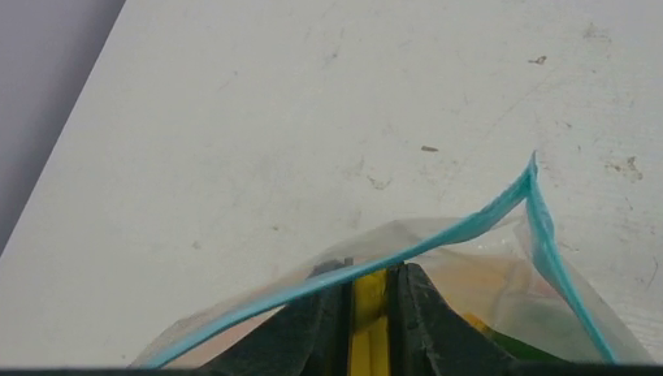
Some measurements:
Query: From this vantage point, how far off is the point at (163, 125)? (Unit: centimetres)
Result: 51.5 cm.
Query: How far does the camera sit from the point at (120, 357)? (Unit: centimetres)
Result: 43.7 cm.
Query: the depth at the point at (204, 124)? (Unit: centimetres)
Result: 49.0 cm.
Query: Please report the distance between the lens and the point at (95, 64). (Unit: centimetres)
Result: 60.0 cm.
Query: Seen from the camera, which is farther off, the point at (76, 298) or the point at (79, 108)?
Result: The point at (79, 108).
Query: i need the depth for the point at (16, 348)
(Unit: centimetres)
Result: 49.6 cm.
